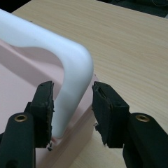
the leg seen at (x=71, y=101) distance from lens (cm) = 10.1
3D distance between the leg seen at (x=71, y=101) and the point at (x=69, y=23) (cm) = 42.7
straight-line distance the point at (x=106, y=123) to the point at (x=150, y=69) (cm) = 32.2
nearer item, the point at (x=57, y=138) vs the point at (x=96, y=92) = point at (x=96, y=92)
